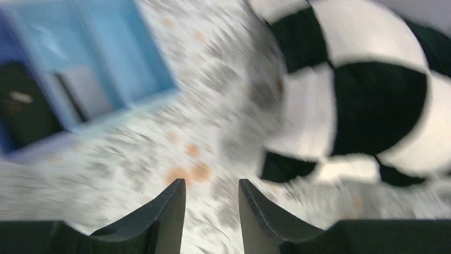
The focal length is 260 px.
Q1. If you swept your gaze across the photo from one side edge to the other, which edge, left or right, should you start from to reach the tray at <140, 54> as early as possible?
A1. left

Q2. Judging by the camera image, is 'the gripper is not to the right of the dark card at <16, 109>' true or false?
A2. false

